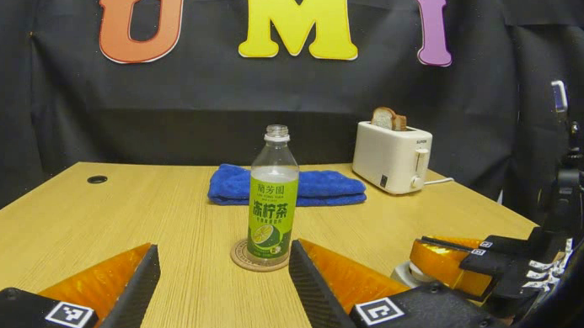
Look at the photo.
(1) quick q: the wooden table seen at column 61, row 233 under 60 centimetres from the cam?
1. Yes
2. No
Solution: 1. Yes
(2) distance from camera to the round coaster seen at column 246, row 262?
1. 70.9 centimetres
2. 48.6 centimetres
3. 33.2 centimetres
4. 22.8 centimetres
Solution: 3. 33.2 centimetres
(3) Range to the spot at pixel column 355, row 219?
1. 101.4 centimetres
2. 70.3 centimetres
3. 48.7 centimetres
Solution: 3. 48.7 centimetres
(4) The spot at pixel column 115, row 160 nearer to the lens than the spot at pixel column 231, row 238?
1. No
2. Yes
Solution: 1. No
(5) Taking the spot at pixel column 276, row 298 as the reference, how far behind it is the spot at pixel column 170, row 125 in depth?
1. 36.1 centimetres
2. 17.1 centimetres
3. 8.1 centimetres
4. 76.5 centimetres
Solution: 1. 36.1 centimetres
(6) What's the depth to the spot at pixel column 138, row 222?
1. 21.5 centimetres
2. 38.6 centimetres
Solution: 2. 38.6 centimetres
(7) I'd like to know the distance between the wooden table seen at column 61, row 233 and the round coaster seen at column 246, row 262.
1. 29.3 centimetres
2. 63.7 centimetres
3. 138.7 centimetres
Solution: 1. 29.3 centimetres
